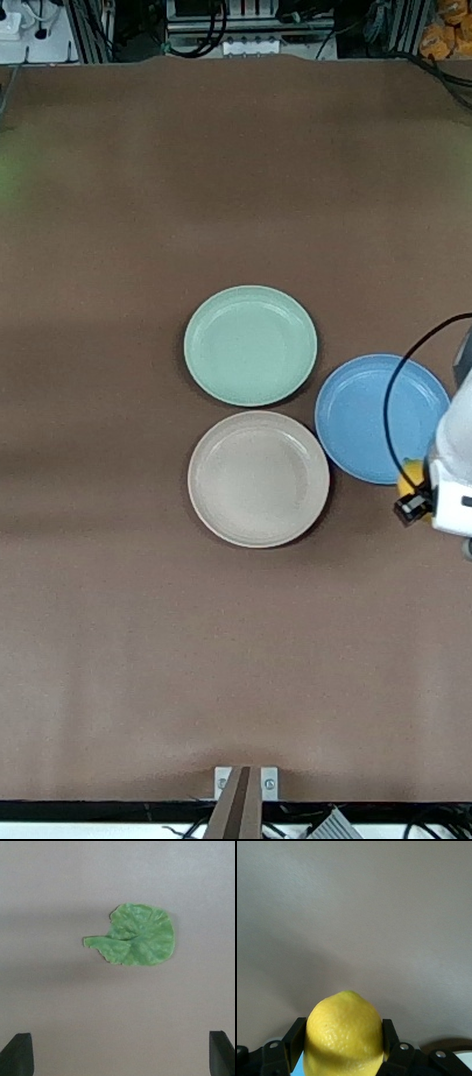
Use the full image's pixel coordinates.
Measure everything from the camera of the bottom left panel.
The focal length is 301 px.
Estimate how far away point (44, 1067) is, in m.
0.52
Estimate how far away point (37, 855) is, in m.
0.47
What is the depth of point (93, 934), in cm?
48.9
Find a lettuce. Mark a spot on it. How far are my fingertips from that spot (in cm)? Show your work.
Where the fingertips would meet: at (121, 1036), depth ≈ 16.4 cm
Lettuce: at (136, 935), depth ≈ 49.0 cm
Forward = object depth - fingertip depth = 49.0 - 16.4 = 32.6 cm
Right of the fingertips ≈ 0.2 cm
Down from the fingertips ≈ -4.6 cm
Distance = sqrt(forward^2 + right^2 + down^2) = sqrt(32.6^2 + 0.2^2 + (-4.6)^2) = 32.9 cm
